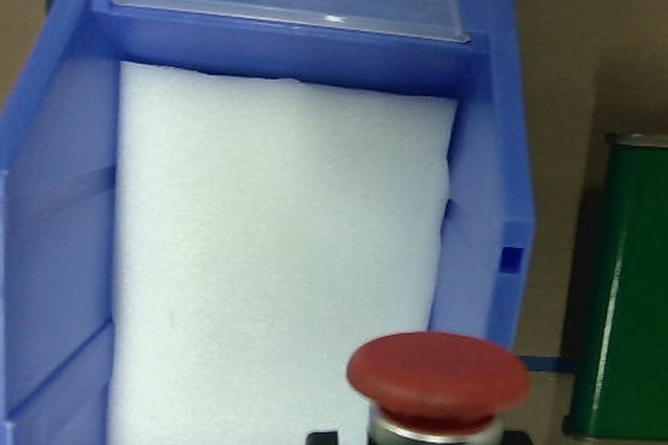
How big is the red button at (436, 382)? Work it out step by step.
Real span ≈ 4.0 cm
Edges: (351, 382), (528, 382)
Apparent span = 528 - 351 = 177 px
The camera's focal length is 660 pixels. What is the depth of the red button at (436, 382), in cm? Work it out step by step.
Depth = focal length · real span / apparent span = 660 · 4.0 / 177 = 14.9 cm
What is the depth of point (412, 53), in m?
0.299
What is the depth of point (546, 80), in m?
0.374
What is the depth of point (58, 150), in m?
0.268
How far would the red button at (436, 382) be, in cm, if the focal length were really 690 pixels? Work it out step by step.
Depth = focal length · real span / apparent span = 690 · 4.0 / 177 = 15.6 cm
